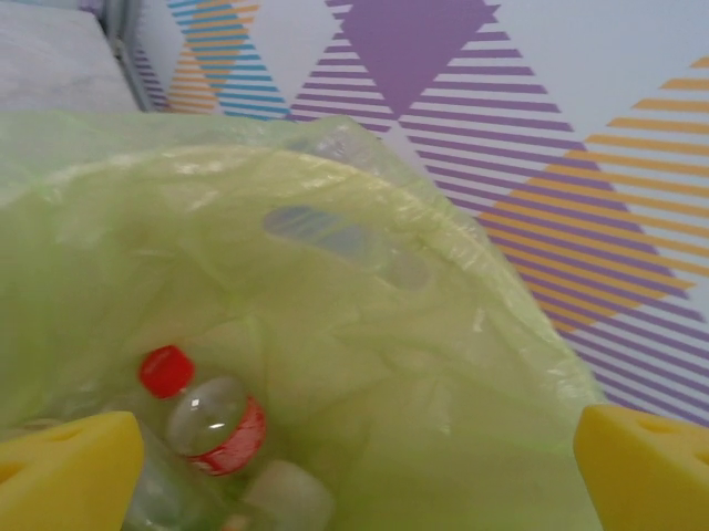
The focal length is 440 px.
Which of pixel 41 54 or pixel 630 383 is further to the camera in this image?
pixel 41 54

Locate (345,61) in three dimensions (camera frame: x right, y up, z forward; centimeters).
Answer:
(-0.3, 15.4, 32.4)

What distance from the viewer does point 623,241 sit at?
221 mm

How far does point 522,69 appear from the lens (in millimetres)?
236

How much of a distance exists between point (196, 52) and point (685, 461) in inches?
20.71

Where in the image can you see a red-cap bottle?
(208, 419)

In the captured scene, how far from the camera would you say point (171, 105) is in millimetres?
538

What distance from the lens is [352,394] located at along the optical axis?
261mm

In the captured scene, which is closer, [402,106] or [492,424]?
[492,424]

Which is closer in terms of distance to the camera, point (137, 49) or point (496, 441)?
point (496, 441)

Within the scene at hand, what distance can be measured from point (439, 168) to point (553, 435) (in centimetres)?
17.5

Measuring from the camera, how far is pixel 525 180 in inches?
9.85

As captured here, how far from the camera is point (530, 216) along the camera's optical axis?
253 mm

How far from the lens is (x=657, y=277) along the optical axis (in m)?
0.214

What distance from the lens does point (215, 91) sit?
0.460m

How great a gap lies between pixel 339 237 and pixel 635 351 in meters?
0.172

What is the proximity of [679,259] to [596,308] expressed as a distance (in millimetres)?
47

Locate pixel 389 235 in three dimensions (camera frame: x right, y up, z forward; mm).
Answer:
(17, 14, 187)
